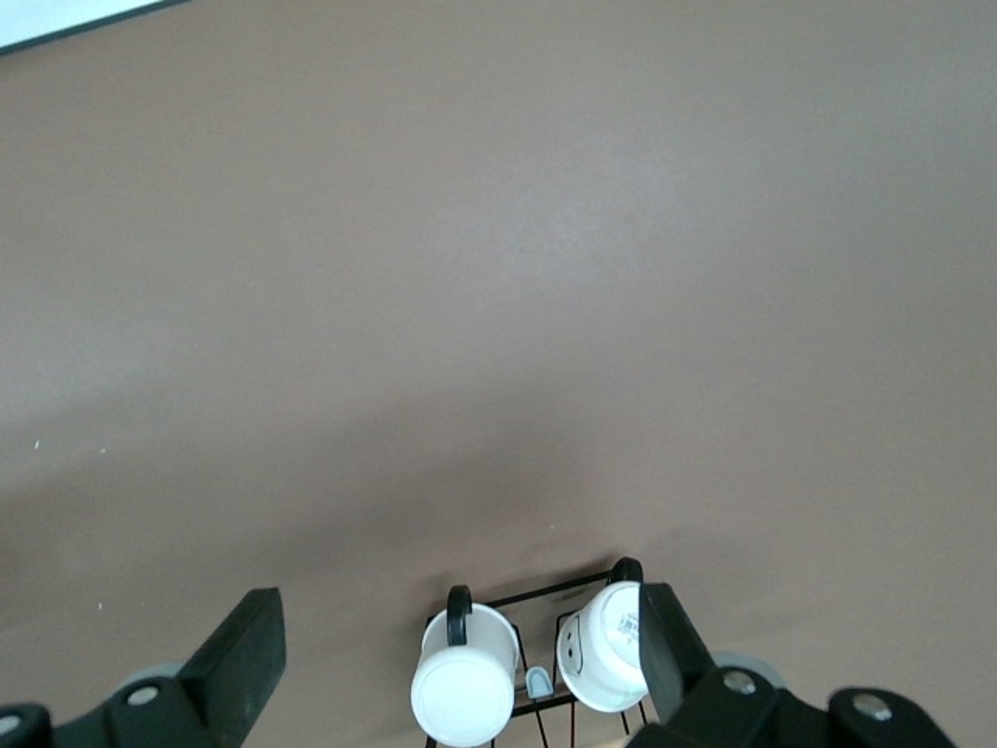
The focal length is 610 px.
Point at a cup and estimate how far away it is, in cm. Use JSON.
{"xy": [465, 673], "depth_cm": 49.8}
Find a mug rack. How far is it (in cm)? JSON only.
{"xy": [628, 569], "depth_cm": 57.5}
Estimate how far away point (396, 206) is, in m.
0.591
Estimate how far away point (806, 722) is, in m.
0.100
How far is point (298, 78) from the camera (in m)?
0.575
